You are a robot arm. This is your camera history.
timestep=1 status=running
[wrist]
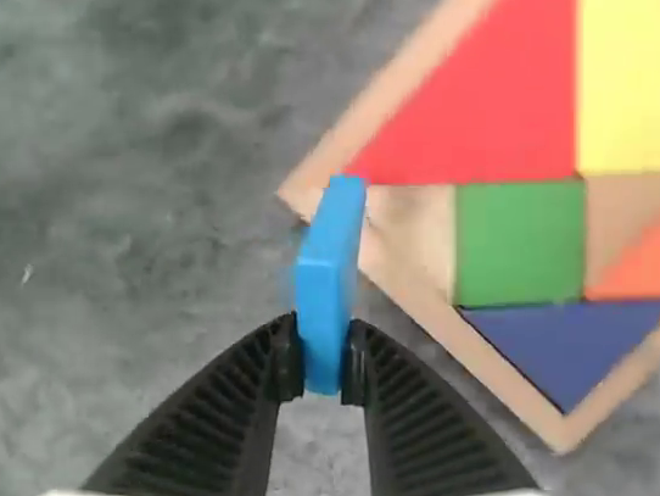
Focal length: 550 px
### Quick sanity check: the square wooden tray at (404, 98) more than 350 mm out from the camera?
no

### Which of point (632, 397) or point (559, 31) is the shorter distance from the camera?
point (559, 31)

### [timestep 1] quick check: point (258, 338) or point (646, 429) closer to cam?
point (258, 338)

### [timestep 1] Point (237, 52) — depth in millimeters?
155 mm

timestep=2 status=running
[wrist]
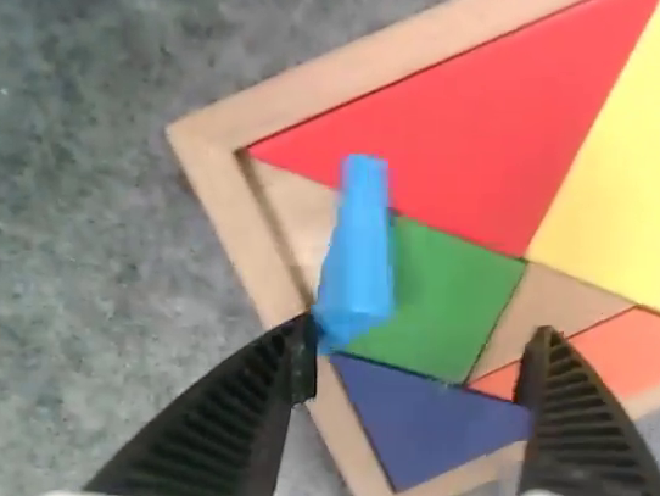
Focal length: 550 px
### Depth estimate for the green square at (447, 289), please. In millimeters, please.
133 mm

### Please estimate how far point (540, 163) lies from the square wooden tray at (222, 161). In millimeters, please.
72 mm

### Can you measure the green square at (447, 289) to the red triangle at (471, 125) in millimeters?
40 mm

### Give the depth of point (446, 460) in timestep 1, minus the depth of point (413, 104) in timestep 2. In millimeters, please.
-33 mm

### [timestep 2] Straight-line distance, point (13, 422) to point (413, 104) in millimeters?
125 mm

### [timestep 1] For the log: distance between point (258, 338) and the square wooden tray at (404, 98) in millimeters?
81 mm

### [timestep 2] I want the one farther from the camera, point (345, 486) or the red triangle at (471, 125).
point (345, 486)

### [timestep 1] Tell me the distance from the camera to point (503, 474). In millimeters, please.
83 mm

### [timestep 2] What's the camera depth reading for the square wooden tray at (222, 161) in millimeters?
119 mm

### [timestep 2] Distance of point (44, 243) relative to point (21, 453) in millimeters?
59 mm

